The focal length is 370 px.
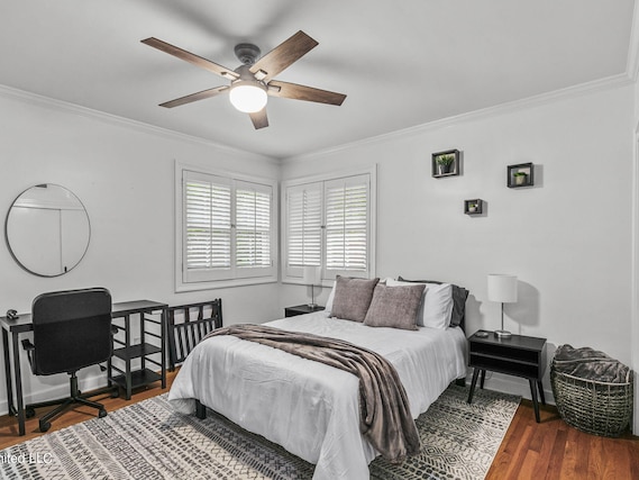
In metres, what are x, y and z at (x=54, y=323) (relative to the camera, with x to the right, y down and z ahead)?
(-1.95, 0.61, 2.69)

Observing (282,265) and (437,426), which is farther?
(282,265)

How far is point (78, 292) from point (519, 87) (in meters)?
3.83

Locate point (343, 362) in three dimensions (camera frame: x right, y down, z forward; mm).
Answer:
(140, 731, 2221)

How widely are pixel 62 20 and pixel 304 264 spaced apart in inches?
143

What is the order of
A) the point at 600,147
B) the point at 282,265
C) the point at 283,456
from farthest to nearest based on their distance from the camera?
the point at 282,265 > the point at 600,147 > the point at 283,456

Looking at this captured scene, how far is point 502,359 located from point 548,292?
71cm

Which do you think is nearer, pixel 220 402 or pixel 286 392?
pixel 286 392

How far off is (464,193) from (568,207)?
0.88 m

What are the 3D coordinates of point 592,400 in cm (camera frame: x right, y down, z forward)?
(192, 113, 265)

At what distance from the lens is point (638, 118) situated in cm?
255

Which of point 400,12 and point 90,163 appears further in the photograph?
point 90,163

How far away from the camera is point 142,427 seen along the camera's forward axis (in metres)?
2.76

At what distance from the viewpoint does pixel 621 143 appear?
114 inches

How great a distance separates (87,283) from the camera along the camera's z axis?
3486 millimetres

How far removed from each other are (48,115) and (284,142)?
7.71 ft

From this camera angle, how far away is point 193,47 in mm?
2371

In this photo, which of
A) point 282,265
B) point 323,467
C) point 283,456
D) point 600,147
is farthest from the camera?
point 282,265

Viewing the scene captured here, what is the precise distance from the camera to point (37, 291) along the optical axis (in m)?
3.19

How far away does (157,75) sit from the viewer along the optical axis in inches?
109

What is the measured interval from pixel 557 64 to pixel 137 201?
153 inches

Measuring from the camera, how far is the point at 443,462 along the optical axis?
2.33 metres

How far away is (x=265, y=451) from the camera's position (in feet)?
8.05
